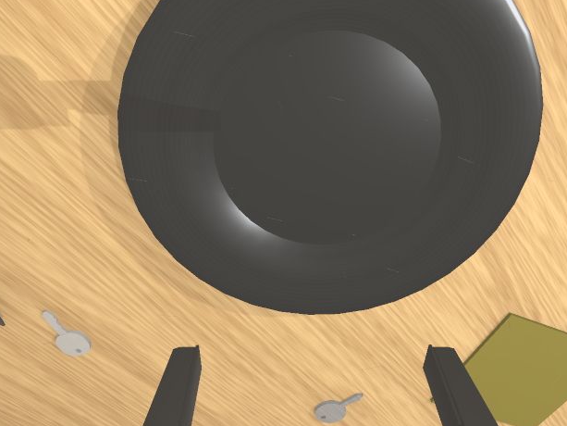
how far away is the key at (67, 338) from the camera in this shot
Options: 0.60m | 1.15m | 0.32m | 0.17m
0.32m
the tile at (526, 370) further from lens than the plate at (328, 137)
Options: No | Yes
Yes
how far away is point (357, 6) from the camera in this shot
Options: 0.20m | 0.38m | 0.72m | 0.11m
0.20m
